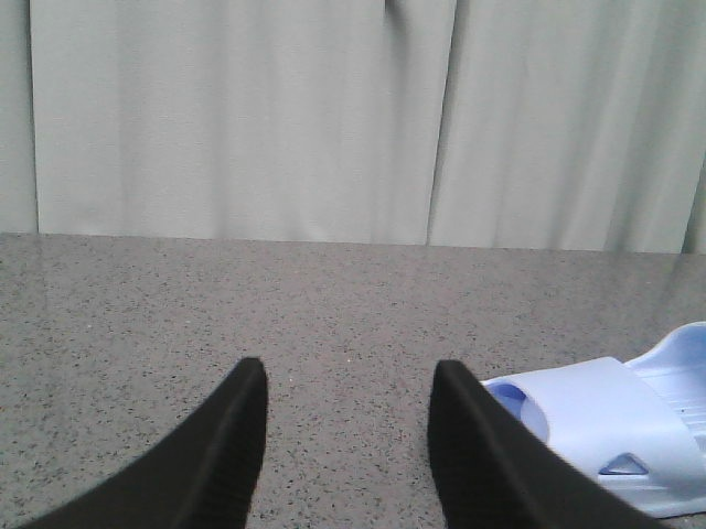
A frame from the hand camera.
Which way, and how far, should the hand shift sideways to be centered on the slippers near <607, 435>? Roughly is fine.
14 centimetres right.

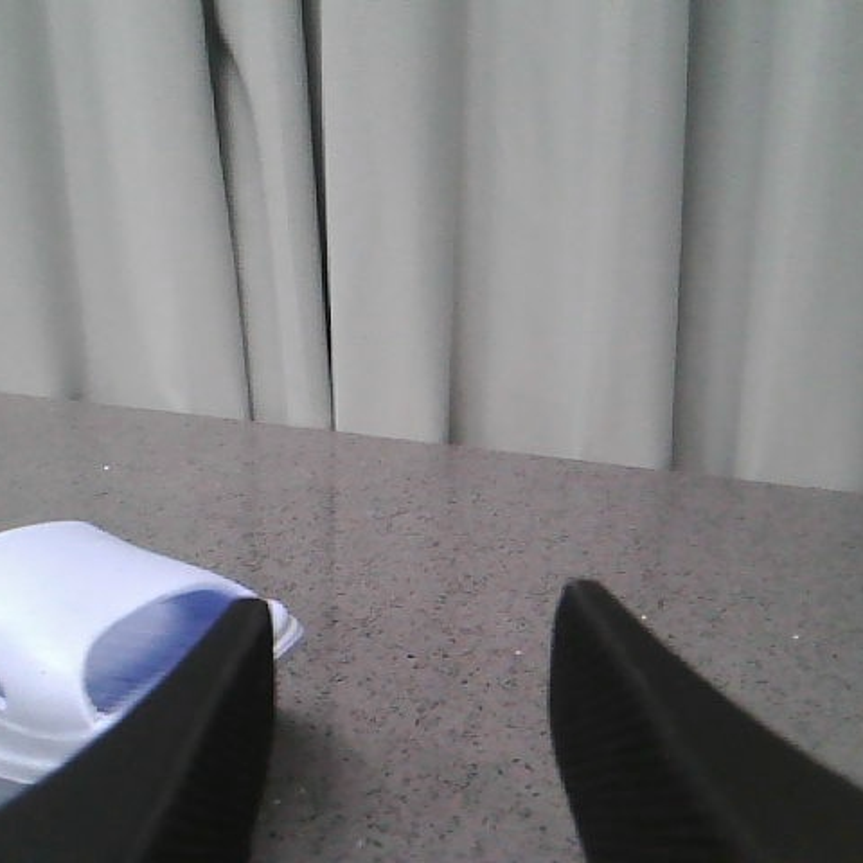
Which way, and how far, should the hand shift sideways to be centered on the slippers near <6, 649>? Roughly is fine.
13 centimetres left.

